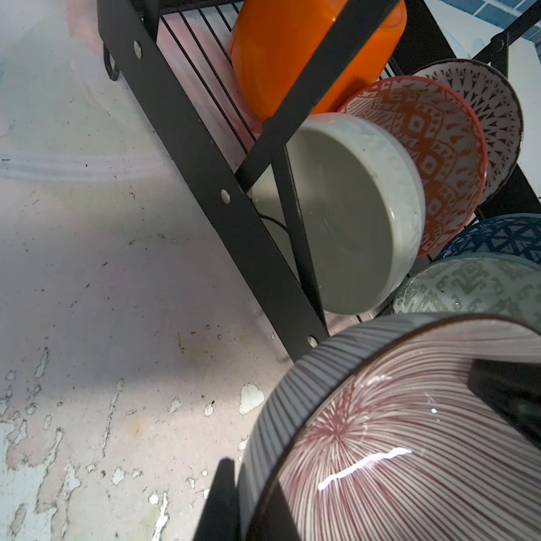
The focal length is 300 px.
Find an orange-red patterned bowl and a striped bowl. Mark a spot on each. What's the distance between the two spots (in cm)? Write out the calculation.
Orange-red patterned bowl: at (409, 104), depth ~ 18.5 cm
Striped bowl: at (382, 455), depth ~ 12.8 cm
Offset across the image ~ 17.7 cm
Depth offset = 18.5 - 12.8 = 5.7 cm
Distance = sqrt(offset across the image**2 + depth offset**2) = sqrt(17.7**2 + 5.7**2) = 18.6 cm
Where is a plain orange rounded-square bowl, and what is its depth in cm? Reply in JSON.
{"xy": [279, 30], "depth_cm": 17.7}
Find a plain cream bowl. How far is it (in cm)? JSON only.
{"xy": [358, 183], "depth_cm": 14.2}
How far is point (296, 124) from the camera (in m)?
0.12
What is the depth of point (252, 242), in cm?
18.1
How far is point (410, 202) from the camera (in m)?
0.14
